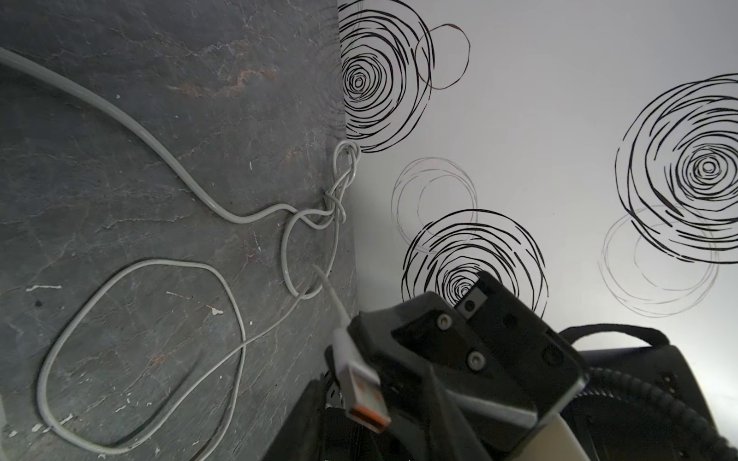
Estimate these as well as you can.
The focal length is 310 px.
- far object the surface at 20,170 vs the surface at 122,452: the surface at 122,452
- camera-to-surface at 89,45 distance: 197 millimetres
- depth reading for the surface at 425,32: 652 millimetres
- farther from viewpoint the surface at 248,306 vs the surface at 94,331: the surface at 248,306
- depth at the surface at 242,38: 341 millimetres
